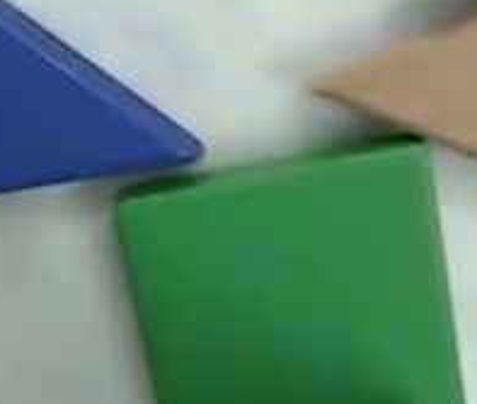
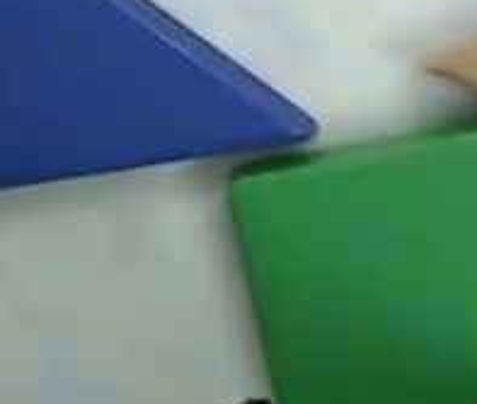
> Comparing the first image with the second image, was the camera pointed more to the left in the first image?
no
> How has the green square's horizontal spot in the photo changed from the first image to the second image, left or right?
right
